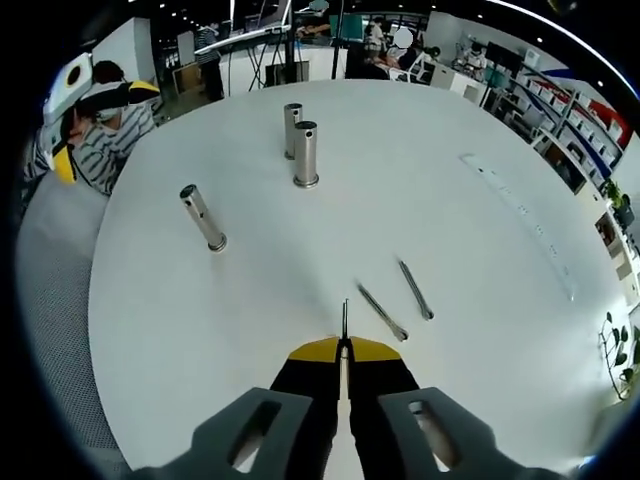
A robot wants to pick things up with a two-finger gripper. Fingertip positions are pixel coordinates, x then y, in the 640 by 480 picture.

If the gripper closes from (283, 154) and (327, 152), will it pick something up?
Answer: Yes

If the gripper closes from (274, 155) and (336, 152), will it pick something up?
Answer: Yes

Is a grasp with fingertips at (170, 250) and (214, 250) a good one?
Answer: No

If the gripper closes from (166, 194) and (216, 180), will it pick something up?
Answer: No

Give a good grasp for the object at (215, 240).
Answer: [[184, 218], [226, 218]]

